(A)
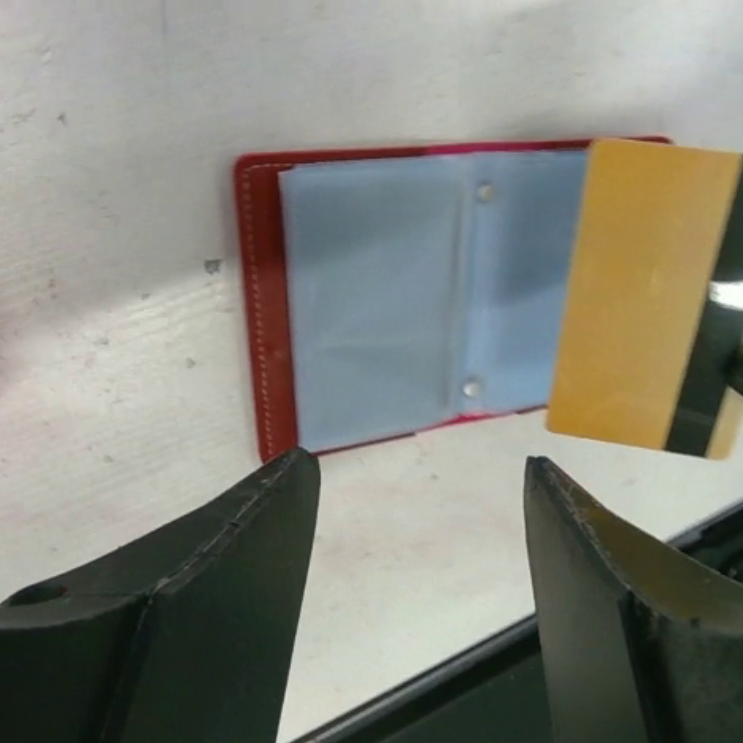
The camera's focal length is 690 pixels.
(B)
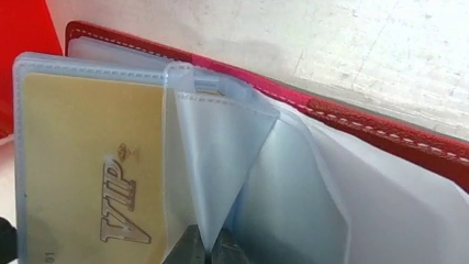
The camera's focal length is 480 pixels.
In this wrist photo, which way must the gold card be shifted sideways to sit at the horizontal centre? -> Right.
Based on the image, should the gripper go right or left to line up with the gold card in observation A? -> Right.
